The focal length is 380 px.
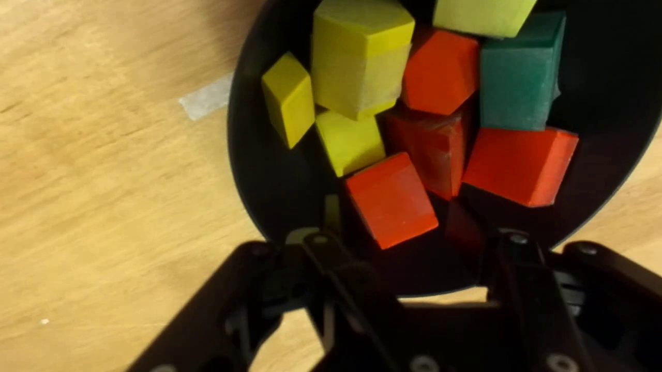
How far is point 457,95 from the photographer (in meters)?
0.168

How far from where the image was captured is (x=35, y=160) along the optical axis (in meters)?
0.198

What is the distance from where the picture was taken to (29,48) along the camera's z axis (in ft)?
0.559

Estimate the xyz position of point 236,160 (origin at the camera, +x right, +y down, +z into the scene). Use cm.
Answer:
(-3.5, -1.0, 13.6)

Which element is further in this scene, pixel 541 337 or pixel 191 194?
pixel 191 194

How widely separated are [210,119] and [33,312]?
0.190m

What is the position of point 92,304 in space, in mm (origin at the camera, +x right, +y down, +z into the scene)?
(-162, 78, 256)

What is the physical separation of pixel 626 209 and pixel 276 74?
0.885ft

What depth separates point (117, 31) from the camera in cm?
17.1

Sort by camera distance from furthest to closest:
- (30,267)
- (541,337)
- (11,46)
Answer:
(30,267)
(11,46)
(541,337)

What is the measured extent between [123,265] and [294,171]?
0.461 feet

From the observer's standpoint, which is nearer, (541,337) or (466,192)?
(541,337)

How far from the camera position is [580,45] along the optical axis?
0.168 m

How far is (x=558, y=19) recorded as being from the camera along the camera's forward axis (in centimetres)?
15.3

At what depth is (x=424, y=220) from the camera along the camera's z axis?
187 mm

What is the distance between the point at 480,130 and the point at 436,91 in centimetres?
3.3

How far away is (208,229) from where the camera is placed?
0.235 metres

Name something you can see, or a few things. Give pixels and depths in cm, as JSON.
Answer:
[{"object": "red block", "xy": [393, 201], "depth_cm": 18.4}]
